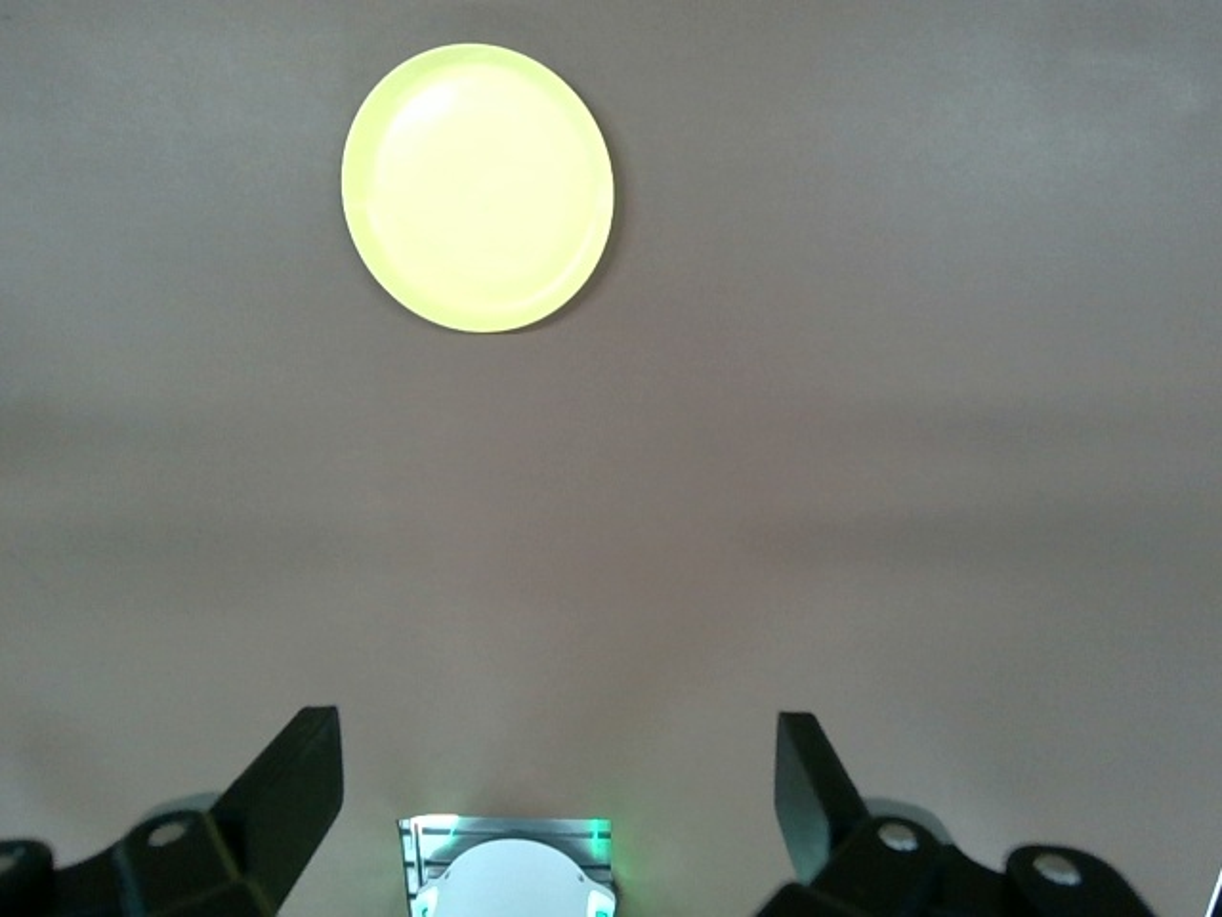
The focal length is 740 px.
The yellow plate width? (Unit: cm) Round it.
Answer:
Approximately 19 centimeters
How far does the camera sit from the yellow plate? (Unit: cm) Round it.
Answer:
Approximately 51 centimeters
